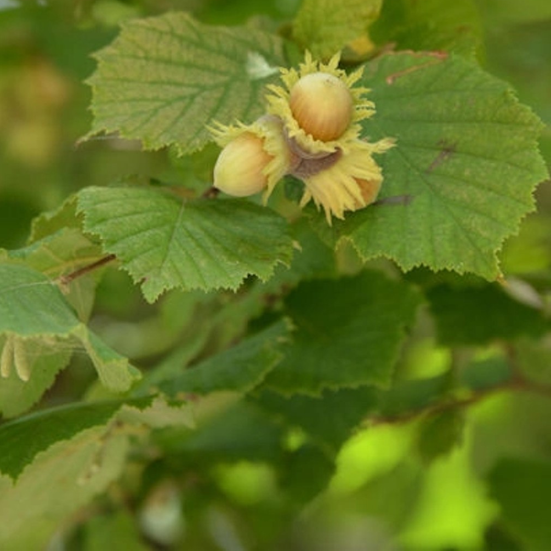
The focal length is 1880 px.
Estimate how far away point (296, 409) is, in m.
0.634
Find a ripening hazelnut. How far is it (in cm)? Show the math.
Pixel: (322, 105)
Edges: (306, 74), (337, 137)
Apparent size = sqrt((337 - 306)^2 + (137 - 74)^2) = 70 px
True size: about 1.8 cm
Depth = focal length * true size / apparent size = 1880 * 1.8 / 70 = 48.3 cm
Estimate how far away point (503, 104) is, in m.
0.491
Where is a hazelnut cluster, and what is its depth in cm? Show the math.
Pixel: (306, 141)
Edges: (215, 163), (393, 140)
Apparent size = sqrt((393 - 215)^2 + (163 - 140)^2) = 179 px
True size: about 4.6 cm
Depth = focal length * true size / apparent size = 1880 * 4.6 / 179 = 48.3 cm
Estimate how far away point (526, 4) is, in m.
0.633
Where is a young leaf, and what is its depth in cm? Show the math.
Pixel: (446, 164)
Edges: (446, 56), (446, 268)
Apparent size = 268 - 56 = 212 px
True size: about 5.5 cm
Depth = focal length * true size / apparent size = 1880 * 5.5 / 212 = 48.8 cm
